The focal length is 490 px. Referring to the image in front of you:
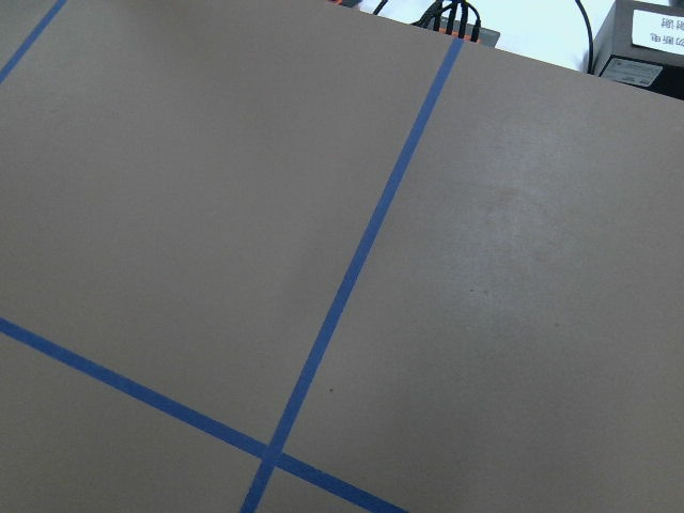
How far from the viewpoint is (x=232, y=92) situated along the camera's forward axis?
0.463m

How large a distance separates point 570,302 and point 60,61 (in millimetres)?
519

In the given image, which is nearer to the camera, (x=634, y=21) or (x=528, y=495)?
(x=528, y=495)

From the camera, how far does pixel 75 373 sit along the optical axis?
0.374 m

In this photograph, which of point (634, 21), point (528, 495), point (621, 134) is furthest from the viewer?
point (634, 21)

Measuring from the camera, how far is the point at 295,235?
407 mm

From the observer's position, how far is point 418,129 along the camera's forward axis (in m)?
0.438

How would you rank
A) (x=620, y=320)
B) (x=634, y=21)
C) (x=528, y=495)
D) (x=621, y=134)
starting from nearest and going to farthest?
(x=528, y=495) → (x=620, y=320) → (x=621, y=134) → (x=634, y=21)

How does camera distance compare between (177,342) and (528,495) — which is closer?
(528,495)

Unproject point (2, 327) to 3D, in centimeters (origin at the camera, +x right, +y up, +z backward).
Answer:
(-27.0, -5.8, -39.0)

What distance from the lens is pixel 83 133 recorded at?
1.491 feet

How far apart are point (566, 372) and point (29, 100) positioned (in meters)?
0.531

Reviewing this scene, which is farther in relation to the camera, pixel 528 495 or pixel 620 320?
pixel 620 320

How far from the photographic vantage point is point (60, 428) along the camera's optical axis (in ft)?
1.180

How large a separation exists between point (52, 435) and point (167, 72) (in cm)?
33.2

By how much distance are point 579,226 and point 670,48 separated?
26.0cm

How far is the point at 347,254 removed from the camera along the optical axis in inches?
15.69

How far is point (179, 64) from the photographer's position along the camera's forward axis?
1.568 feet

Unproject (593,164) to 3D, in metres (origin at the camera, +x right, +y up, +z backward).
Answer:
(0.213, 0.077, -0.418)

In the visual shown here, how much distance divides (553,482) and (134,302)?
0.334m

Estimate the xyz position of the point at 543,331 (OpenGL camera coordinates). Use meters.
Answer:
(0.150, -0.058, -0.368)

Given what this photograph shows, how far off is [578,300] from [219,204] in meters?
0.299

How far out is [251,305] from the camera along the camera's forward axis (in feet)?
1.270
